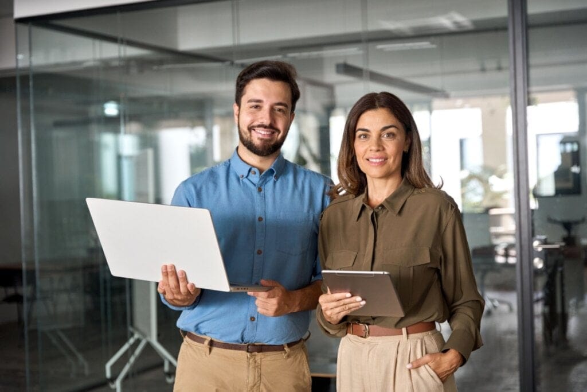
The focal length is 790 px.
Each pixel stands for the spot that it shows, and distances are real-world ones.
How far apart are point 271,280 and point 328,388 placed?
87.2 inches

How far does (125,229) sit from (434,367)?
91 cm

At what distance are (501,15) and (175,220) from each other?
2.67 metres

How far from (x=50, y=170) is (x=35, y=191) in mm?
172

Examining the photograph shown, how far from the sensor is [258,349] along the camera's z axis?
2365mm

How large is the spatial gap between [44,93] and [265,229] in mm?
3270

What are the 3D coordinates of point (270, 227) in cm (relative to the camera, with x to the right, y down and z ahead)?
(-7, 10, 243)

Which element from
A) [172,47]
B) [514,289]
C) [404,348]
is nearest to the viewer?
[404,348]

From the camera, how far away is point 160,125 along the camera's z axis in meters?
4.85

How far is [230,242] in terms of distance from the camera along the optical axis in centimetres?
242

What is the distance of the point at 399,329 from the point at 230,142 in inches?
104

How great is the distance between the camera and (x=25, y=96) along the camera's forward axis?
523 cm

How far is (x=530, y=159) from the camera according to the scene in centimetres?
407

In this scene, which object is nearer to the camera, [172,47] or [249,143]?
[249,143]

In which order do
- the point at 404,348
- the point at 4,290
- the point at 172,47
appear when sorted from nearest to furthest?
the point at 404,348 < the point at 172,47 < the point at 4,290

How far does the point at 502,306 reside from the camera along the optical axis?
4.07 meters

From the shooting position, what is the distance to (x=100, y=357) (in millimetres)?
5055

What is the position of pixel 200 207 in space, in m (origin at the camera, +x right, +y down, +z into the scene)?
(-0.28, 0.04, 2.43)

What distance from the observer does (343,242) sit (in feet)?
7.43

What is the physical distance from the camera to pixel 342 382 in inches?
88.1

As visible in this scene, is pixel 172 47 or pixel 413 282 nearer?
pixel 413 282

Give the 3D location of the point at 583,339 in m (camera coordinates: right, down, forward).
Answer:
(1.47, 0.72, 4.00)
